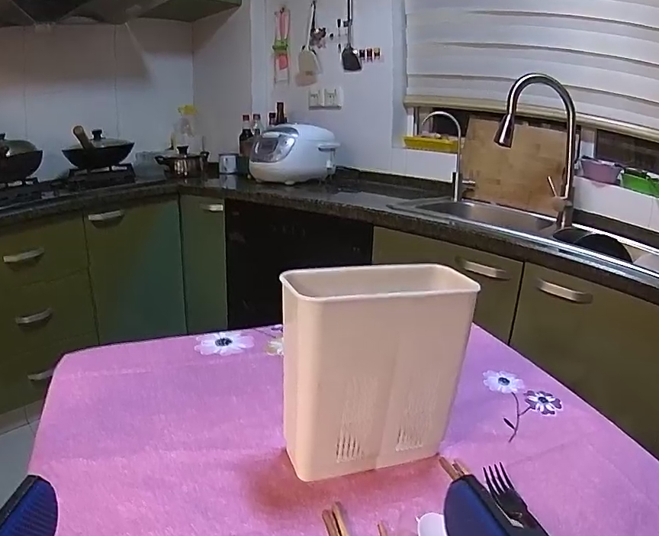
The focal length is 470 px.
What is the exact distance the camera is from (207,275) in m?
1.738

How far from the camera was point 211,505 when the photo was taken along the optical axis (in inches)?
12.33

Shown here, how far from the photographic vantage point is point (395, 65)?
66.76 inches

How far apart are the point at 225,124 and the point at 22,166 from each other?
1.023 meters

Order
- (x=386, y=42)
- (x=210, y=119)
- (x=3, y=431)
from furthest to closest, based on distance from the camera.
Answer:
(x=210, y=119), (x=386, y=42), (x=3, y=431)

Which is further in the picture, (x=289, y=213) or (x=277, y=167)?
(x=277, y=167)

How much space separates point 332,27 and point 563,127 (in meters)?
0.997

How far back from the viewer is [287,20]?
1943 mm

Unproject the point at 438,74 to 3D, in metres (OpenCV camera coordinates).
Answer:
(0.427, -0.736, 1.647)

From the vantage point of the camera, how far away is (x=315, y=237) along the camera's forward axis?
4.426 ft

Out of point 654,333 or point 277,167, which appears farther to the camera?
point 277,167

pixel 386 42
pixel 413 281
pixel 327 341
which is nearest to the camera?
pixel 327 341

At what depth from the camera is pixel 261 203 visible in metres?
1.466

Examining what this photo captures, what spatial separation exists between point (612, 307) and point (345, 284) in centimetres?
73.7

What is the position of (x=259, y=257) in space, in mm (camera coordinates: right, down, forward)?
(-225, -35, 1518)

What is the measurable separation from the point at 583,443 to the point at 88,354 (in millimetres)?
590

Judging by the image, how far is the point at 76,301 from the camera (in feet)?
4.897

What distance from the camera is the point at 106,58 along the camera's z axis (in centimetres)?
189.5

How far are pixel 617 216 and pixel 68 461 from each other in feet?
4.954

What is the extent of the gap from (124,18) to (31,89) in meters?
0.542

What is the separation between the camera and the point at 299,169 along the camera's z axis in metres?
1.601

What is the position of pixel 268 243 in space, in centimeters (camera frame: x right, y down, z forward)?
(-19.2, -7.7, 148.1)

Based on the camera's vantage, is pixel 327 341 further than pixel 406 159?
No
